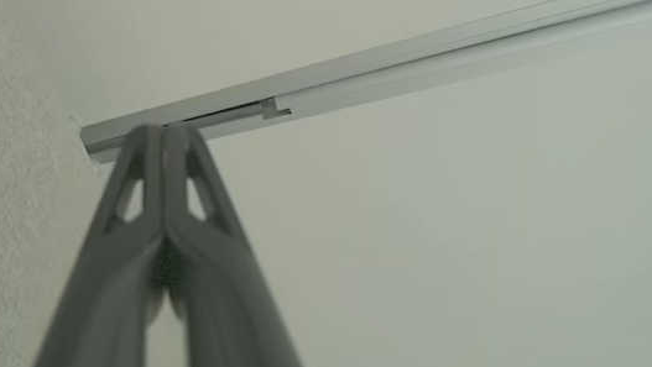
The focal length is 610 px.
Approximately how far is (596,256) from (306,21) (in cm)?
50.8

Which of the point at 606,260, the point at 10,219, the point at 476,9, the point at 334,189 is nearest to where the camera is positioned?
the point at 10,219

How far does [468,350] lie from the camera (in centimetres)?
100.1

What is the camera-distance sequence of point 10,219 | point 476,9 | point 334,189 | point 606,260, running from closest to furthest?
point 10,219 → point 476,9 → point 334,189 → point 606,260

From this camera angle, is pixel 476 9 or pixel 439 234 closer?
pixel 476 9

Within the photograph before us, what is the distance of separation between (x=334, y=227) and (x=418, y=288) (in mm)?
158

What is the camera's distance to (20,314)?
27.2 centimetres

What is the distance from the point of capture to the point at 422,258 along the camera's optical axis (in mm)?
900

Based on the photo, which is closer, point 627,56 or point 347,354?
point 627,56

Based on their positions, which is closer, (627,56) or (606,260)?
(627,56)

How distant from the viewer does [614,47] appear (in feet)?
2.470

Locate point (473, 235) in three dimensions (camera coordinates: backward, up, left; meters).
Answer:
(-0.883, -0.065, -0.187)

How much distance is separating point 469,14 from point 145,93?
0.389 meters

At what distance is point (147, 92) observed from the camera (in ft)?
2.375

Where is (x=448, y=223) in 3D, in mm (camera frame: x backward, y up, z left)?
(-869, -49, -154)

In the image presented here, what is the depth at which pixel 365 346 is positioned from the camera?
3.250 ft

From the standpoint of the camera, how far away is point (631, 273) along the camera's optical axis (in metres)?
0.931

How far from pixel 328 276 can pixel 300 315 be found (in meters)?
0.085

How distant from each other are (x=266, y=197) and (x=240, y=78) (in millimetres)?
178

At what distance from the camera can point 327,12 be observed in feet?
2.272

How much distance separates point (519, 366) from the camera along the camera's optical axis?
1.024 m

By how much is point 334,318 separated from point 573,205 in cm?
35.5

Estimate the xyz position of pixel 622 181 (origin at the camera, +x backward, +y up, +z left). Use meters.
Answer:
(-0.849, 0.008, -0.357)
